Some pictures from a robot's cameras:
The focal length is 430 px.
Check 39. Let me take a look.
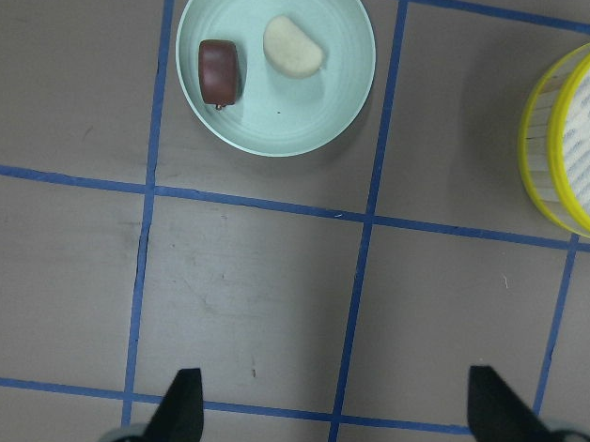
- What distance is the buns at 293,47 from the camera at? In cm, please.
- about 43.6 centimeters
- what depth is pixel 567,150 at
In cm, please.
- about 42.9 centimeters
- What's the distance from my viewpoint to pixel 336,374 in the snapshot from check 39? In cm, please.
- about 50.5 centimeters
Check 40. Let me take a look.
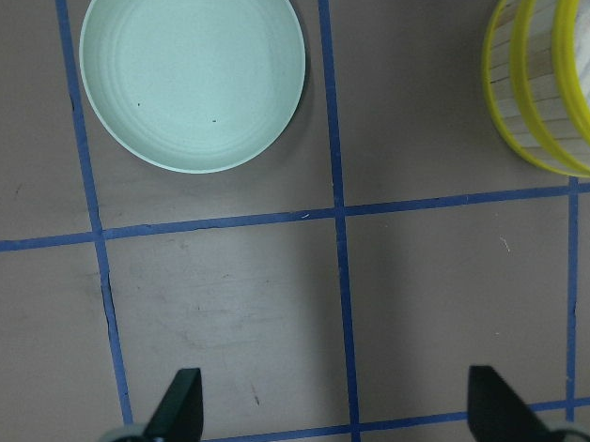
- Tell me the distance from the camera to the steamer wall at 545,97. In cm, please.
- about 33.7 centimeters
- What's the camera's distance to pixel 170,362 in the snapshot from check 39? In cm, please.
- about 49.6 centimeters
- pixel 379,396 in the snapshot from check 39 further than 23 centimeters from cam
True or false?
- true
